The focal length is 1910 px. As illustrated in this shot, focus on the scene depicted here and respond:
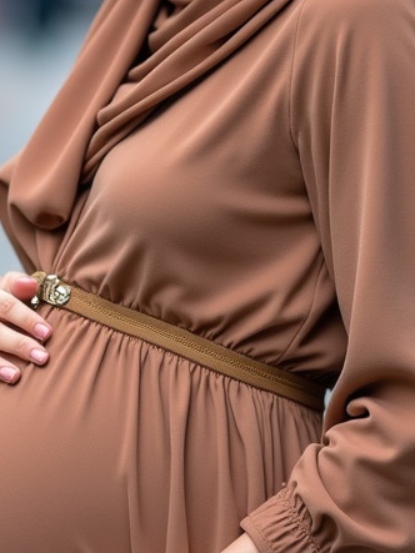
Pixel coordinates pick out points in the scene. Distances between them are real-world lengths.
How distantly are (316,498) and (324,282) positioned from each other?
10.2 inches

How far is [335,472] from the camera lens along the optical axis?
2.13m

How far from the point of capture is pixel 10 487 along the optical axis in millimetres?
2350

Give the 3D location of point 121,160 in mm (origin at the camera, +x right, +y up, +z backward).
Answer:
(-102, 139, -2282)

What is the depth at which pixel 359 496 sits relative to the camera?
2.12 m

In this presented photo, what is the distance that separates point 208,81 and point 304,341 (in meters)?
0.33

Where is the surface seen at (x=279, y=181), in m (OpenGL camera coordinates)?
(0.08, 0.11, -2.19)

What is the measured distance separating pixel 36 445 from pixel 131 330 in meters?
0.18

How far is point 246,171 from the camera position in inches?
85.9

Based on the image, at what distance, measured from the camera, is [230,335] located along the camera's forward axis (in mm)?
2265

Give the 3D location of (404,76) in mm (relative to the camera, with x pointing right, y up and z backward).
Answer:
(214, 217, -2075)

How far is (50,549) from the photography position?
2316 mm

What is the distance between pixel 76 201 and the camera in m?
2.44

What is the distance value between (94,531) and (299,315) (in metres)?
0.36

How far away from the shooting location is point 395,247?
209 cm

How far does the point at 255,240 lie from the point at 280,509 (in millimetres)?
308

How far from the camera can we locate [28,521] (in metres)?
2.33

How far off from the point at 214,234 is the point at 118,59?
341 millimetres
